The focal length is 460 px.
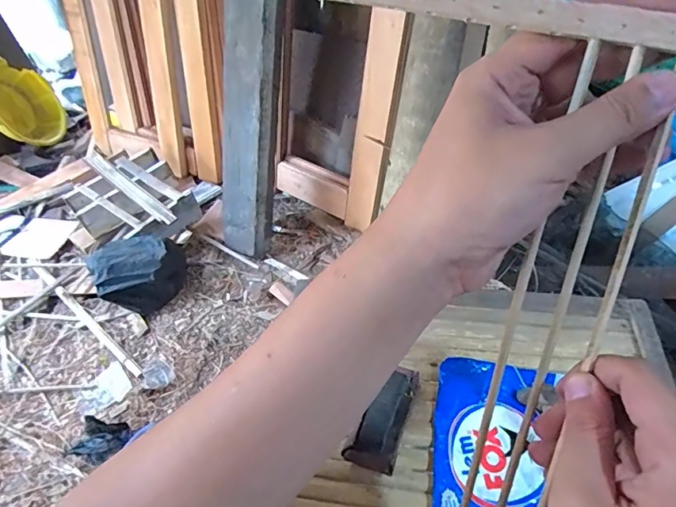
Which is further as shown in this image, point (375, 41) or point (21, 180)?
point (21, 180)

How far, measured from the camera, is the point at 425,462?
42.9 cm

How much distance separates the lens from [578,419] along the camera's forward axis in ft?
0.718

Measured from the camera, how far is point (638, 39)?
187mm

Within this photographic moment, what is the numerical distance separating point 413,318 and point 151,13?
1289mm

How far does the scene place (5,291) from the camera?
44.28 inches

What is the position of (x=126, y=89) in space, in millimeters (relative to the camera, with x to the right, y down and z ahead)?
(-717, -558, 1554)

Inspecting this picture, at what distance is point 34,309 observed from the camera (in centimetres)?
106.7

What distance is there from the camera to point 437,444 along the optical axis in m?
0.438

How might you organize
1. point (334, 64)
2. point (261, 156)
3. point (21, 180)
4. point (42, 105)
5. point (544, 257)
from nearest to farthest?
point (544, 257), point (261, 156), point (334, 64), point (21, 180), point (42, 105)

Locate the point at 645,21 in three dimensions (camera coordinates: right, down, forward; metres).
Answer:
(0.123, -0.093, 0.183)

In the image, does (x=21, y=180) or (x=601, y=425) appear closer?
(x=601, y=425)

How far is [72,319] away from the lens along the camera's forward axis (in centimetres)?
106.0

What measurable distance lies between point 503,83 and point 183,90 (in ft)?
4.269

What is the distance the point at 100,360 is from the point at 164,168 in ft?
1.822

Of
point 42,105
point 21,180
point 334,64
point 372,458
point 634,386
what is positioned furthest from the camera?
point 42,105

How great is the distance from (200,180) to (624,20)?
136.0 cm

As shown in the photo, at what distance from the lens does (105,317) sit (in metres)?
1.045

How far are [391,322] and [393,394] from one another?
0.830ft

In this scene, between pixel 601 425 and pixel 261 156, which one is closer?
pixel 601 425

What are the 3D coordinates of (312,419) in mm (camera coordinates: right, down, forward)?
(-11, 76, 208)

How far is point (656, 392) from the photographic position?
20.4 cm

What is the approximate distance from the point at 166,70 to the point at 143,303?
645 millimetres
